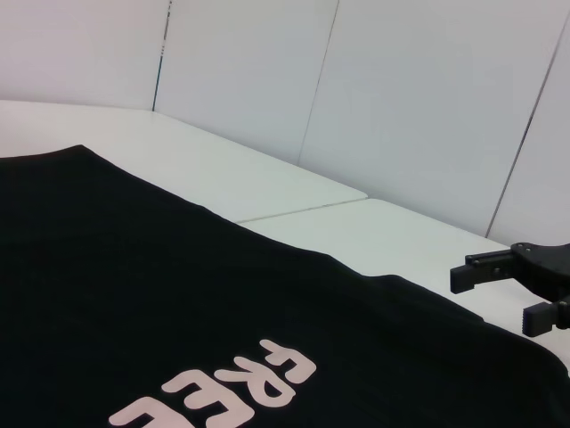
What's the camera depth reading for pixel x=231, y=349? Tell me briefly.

0.377 metres from the camera.

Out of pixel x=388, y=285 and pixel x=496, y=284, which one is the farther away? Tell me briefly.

Pixel x=496, y=284 is further away.

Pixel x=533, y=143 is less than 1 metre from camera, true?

yes

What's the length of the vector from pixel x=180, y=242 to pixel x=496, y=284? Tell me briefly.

Straight line: 0.379 metres.

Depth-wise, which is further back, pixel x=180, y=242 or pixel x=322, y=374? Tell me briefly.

The more distant is pixel x=180, y=242.

